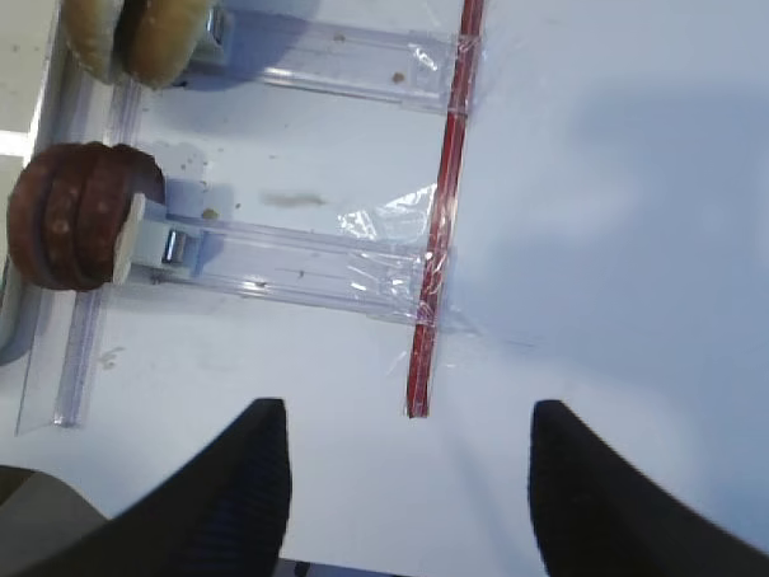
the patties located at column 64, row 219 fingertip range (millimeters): 197
